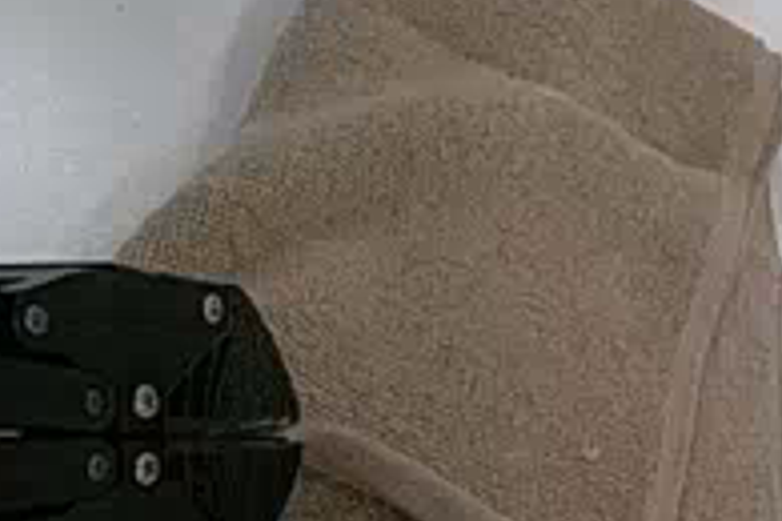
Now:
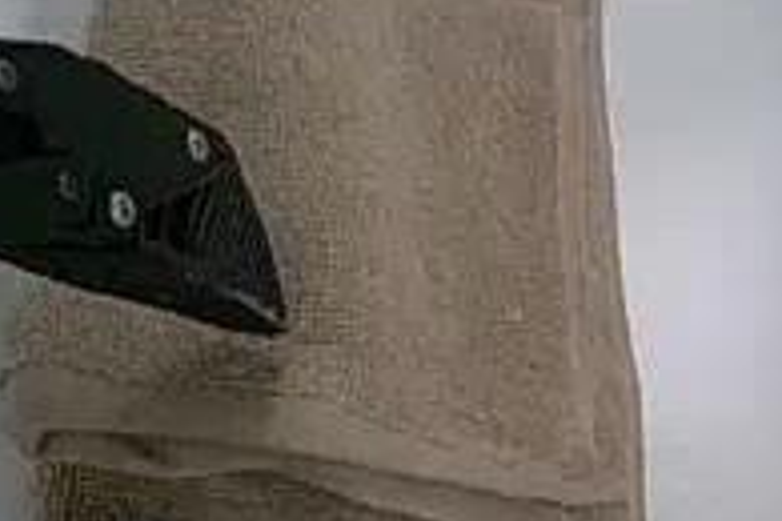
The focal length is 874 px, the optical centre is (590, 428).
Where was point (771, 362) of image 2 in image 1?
out of view
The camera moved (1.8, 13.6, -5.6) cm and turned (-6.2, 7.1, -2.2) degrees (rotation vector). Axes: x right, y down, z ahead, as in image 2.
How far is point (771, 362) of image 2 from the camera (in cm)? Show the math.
Match in image 1: out of view, so can't triangulate
Depth by eye ≈ 35.0 cm
